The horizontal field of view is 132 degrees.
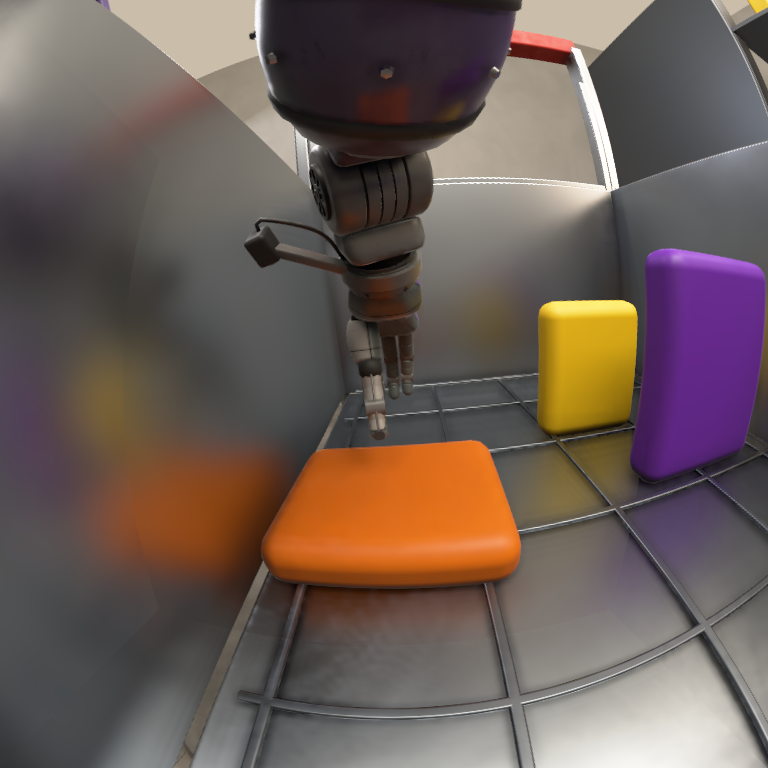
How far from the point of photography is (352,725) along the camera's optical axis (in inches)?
4.45

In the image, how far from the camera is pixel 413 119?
10.4 cm

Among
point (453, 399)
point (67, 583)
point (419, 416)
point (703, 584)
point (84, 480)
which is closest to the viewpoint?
point (67, 583)

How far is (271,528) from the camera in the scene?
234 millimetres

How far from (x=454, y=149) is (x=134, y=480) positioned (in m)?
2.385

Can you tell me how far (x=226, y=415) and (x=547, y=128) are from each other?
2.675 meters

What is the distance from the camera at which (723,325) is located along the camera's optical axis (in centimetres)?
20.0

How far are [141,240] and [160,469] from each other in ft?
0.426

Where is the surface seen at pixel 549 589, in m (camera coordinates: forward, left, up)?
(0.189, -0.120, -0.149)

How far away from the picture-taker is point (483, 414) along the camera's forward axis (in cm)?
51.8

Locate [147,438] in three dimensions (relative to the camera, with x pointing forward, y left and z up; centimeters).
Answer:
(14.5, 12.6, -2.9)

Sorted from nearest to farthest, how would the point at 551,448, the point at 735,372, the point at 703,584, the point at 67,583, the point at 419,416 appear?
the point at 67,583, the point at 703,584, the point at 735,372, the point at 551,448, the point at 419,416

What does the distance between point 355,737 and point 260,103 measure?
2.906m

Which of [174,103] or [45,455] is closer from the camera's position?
[45,455]

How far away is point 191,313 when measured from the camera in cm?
19.5

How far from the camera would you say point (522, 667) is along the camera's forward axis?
13.5cm

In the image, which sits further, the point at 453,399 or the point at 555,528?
the point at 453,399

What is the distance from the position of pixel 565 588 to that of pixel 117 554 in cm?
27.8

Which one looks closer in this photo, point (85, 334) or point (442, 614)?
point (85, 334)

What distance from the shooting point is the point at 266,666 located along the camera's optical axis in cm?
15.2

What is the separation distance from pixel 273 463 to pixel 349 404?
33.8cm

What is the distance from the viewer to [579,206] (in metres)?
0.565

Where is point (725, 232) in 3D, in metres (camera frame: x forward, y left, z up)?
(0.270, -0.514, 0.228)
